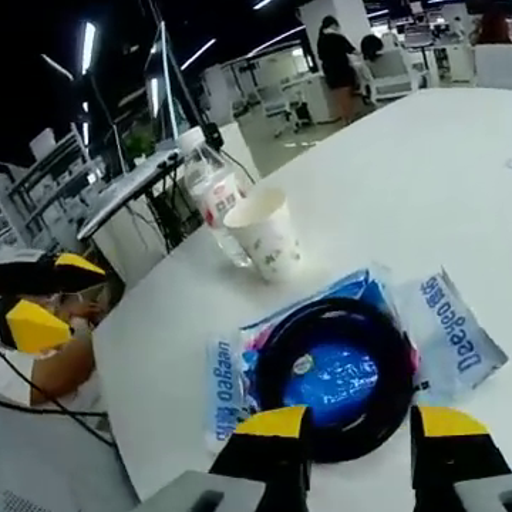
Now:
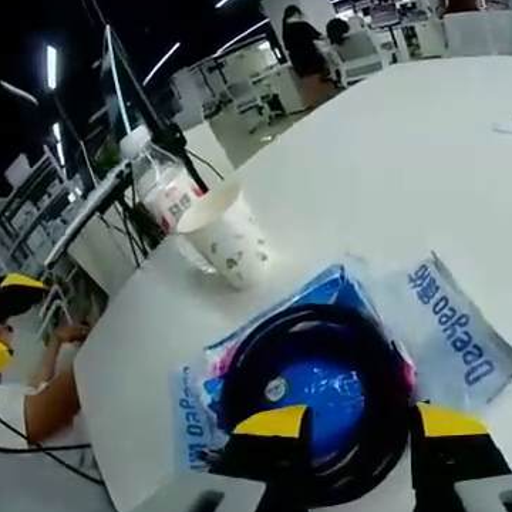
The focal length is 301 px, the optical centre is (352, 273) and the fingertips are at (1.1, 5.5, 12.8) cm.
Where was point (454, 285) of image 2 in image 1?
[456, 294]
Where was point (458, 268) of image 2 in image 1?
[462, 282]
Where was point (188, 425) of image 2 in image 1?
[219, 392]
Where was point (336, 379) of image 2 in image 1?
[355, 359]
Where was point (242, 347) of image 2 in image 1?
[277, 329]
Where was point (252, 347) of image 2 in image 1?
[285, 330]
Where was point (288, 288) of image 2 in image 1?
[315, 286]
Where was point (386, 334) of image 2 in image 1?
[399, 326]
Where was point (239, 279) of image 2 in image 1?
[273, 274]
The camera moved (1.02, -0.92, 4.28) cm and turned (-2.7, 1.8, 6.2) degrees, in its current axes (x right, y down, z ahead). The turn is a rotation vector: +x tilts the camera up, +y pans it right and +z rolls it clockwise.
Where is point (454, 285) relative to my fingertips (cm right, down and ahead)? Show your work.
Same point in image 1: (456, 294)
Lens distortion: small
Corrected for the turn = (456, 294) rotated by (2.7, -1.8, -6.2) degrees = (446, 269)
Disparity in y = 269 - 285 = -16 px
Pixels from centre = 269 - 273 = -4 px
Depth = (focal length · move down - pixels from centre · move ahead) / disparity = (301 · (-0.92) - (-4) · 4.28) / (-16) = (-276.92 - (-17.12)) / (-16) = -259.8 / (-16) = 16.2 cm
Right of the camera ≈ 5.7 cm
Down from the camera ≈ 0.7 cm
From the fingertips = (right, down, depth) - fingertips = (5.7, 0.7, 16.2) - (1.1, 5.5, 12.8) = (4.6, -4.8, 3.4) cm
Between the fingers? no
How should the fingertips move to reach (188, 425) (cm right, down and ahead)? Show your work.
Same point in image 1: (219, 392)
Lens distortion: too large to triangulate
Estimated depth ≈ 15.8 cm
Right of the camera ≈ -10.8 cm
Down from the camera ≈ 10.1 cm
From the fingertips = (right, down, depth) - fingertips = (-10.8, 10.1, 15.8) - (1.1, 5.5, 12.8) = (-11.9, 4.6, 3.0) cm
Between the fingers? no
